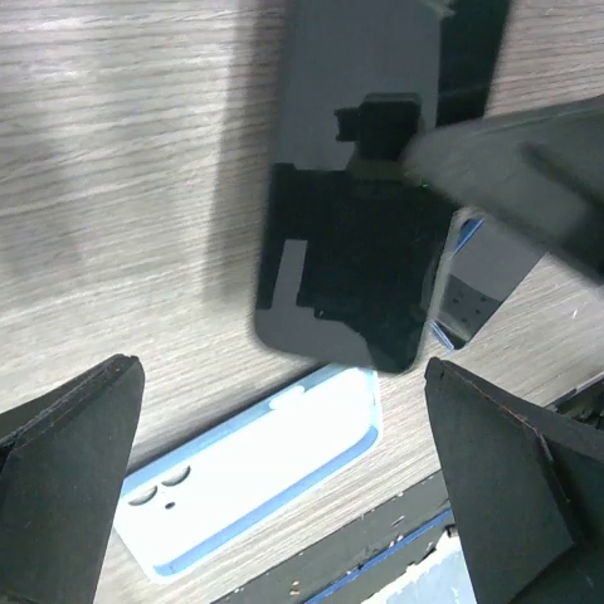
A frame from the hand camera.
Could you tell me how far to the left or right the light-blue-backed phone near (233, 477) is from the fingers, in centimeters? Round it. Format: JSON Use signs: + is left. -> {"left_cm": 3}
